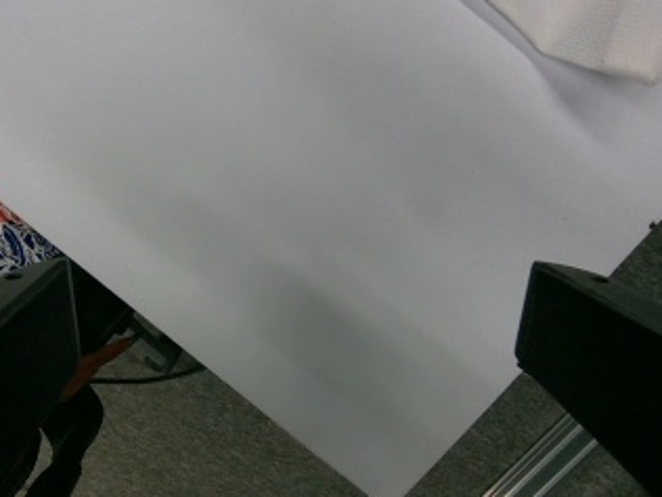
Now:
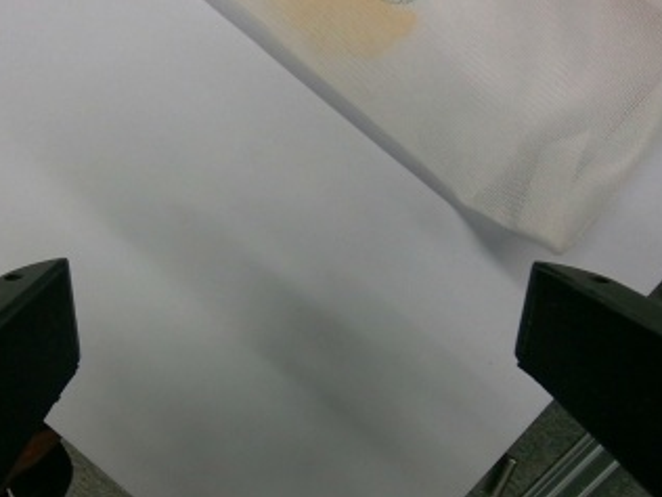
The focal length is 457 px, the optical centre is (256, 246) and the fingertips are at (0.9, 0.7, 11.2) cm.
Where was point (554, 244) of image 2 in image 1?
[647, 76]
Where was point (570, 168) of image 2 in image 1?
out of view
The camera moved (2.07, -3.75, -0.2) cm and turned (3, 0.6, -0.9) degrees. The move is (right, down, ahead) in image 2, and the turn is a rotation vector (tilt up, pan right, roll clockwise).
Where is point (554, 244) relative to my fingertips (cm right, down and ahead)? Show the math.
In image 1: (647, 76)
Lens distortion: small
Corrected for the turn = (647, 76) rotated by (-3, -0.6, 0.9) degrees = (634, 110)
Shift in y = 110 − 244 = -134 px
Pixels from centre = 110 − 246 = -136 px
Depth = (focal length × move down − pixels from centre × move ahead) / shift = (457 × (-3.75) − (-136) × (-0.2)) / (-134) = (-1713.75 − 27.2) / (-134) = -1740.95 / (-134) = 13.0 cm
Right of the camera = (x − centre x) × depth / focal length = (554 − 256) × 13.0 / 457 = 8.5 cm
Down from the camera = (y − centre y) × depth / focal length = (244 − 246) × 13.0 / 457 = -0.1 cm
From the fingertips = (right, down, depth) − fingertips = (8.5, -0.1, 13.0) − (0.9, 0.7, 11.2) = (7.6, -0.8, 1.8) cm
Is that point where the fingertips would close? no
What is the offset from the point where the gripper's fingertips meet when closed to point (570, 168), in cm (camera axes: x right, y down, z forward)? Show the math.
In image 1: out of view, so can't triangulate
Depth ≈ 14.1 cm
Right of the camera = (x − centre x) × depth / focal length = (570 − 256) × 14.1 / 457 = 9.7 cm
Down from the camera = (y − centre y) × depth / focal length = (168 − 246) × 14.1 / 457 = -2.4 cm
From the fingertips = (right, down, depth) − fingertips = (9.7, -2.4, 14.1) − (0.9, 0.7, 11.2) = (8.8, -3.1, 2.9) cm
Is that point where the fingertips would close? no
